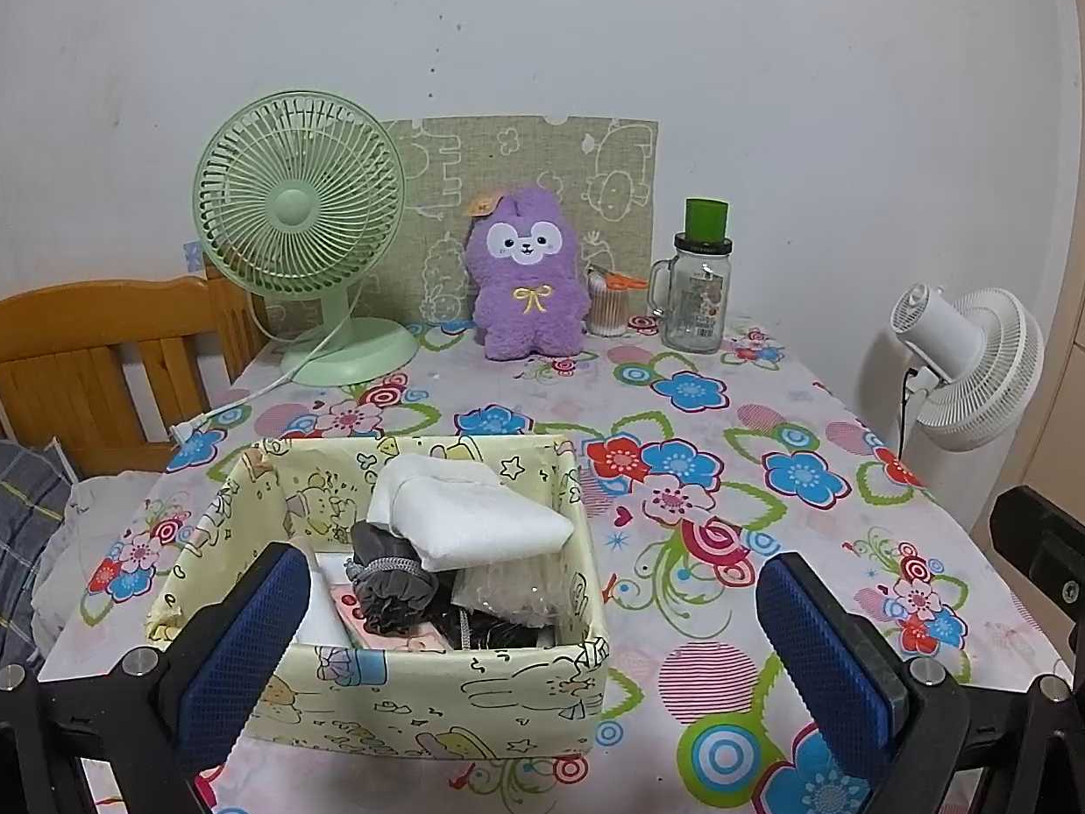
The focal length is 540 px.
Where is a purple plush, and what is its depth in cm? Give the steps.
Pixel: (521, 254)
Opposite edges: (476, 281), (575, 267)
Apparent size = √((575 - 476)² + (281 - 267)²) = 100 px
True size ≈ 12.1 cm
Distance from the camera = focal length × true size / apparent size = 540 × 12.1 / 100 = 65.3 cm
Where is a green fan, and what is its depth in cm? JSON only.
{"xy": [297, 183], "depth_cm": 44.3}
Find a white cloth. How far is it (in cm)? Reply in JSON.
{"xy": [102, 503], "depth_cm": 50.8}
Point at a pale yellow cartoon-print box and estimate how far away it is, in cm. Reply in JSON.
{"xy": [521, 701], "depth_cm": 19.1}
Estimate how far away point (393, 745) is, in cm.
20.9
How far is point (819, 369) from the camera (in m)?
0.855
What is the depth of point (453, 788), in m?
0.211
